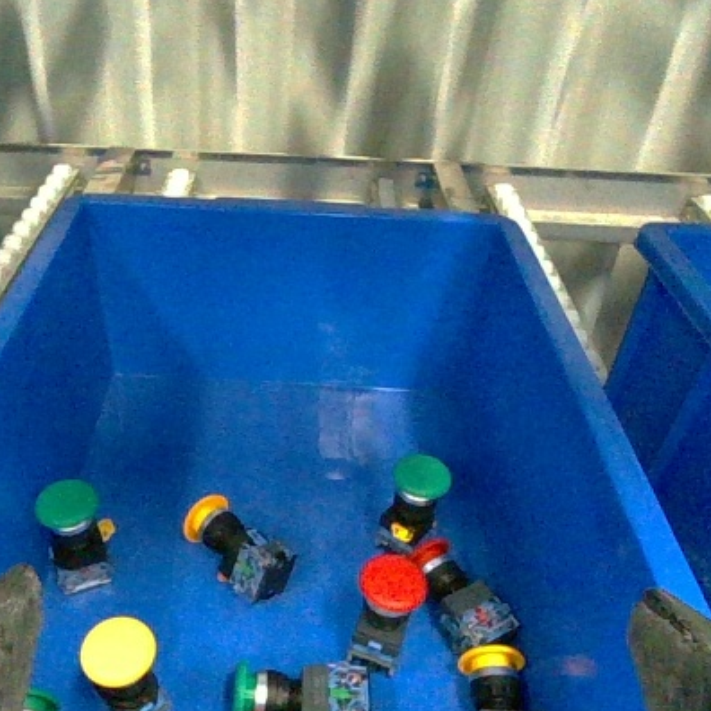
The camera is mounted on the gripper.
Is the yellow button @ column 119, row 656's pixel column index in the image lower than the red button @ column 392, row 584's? yes
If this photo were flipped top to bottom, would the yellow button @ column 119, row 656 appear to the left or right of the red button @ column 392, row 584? left
